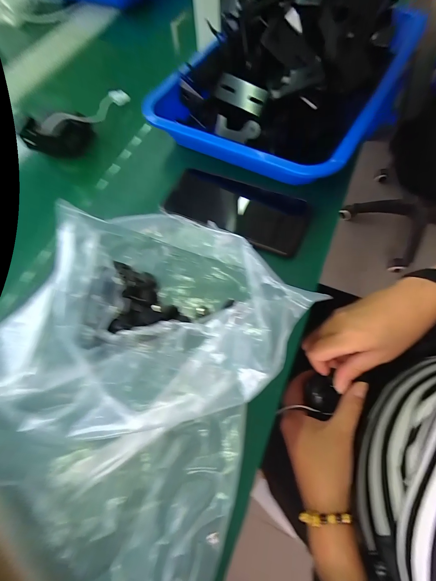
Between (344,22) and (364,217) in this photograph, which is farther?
(364,217)

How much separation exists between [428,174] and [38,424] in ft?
4.159

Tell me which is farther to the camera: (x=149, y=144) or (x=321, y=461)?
(x=149, y=144)

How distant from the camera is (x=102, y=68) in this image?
597 mm

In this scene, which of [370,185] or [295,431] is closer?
[295,431]

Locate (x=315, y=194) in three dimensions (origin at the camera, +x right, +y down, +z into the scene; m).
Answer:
(0.112, -0.110, 0.296)

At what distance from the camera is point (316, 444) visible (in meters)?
0.269

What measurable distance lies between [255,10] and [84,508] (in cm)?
50.2

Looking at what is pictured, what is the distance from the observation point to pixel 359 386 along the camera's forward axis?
287 millimetres

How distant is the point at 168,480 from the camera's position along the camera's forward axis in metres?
0.196

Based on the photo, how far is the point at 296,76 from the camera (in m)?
0.288

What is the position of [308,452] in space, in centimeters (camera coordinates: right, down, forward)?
(9.4, 16.7, 26.7)

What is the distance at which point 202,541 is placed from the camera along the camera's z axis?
181 millimetres

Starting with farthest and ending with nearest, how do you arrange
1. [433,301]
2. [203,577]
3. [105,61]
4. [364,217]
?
[364,217], [105,61], [433,301], [203,577]

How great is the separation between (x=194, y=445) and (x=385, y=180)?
1461mm

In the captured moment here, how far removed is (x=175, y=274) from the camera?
0.277 metres

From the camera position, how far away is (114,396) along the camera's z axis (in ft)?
0.667

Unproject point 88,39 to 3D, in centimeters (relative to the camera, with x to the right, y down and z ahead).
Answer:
(-27.2, -52.6, 54.4)

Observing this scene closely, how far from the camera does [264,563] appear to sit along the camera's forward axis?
79.0cm

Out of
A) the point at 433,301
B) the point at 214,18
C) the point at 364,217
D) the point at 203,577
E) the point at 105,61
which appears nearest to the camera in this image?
the point at 203,577

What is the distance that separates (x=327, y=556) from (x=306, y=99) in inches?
17.38

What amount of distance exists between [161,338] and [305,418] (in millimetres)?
190

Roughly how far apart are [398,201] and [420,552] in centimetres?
121.2
